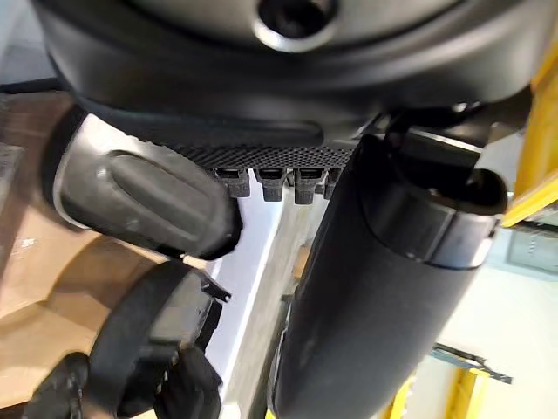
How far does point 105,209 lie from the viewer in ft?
0.846

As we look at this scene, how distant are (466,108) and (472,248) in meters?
0.026

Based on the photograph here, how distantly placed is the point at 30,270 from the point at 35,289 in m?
0.018

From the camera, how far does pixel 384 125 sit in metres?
0.052

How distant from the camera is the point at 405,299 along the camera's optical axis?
0.059 m

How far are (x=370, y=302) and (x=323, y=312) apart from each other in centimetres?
1.3

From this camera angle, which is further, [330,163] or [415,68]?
[330,163]

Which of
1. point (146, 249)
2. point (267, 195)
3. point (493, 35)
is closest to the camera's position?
point (493, 35)

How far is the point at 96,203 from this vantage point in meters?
0.252

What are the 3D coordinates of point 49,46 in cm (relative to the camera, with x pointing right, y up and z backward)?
(-4.2, 3.0, -4.4)

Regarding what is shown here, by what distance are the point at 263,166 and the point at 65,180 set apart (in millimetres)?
233

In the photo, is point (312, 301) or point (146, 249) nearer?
point (312, 301)

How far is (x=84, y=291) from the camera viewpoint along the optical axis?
0.254 m

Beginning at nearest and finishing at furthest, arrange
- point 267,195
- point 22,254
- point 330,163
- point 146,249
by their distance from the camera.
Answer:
point 330,163 → point 267,195 → point 22,254 → point 146,249

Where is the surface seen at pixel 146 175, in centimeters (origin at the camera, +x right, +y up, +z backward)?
(-15.4, 4.9, -27.7)

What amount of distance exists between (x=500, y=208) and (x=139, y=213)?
313 millimetres

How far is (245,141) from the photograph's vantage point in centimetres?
5.7

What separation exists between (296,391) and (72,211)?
26.7 cm

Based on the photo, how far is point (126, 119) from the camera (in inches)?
2.07

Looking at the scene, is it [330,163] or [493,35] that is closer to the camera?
[493,35]

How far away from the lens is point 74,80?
1.85 inches

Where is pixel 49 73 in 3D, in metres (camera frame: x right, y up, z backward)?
(-0.206, 0.124, -0.217)

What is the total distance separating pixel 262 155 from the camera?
3.48 inches
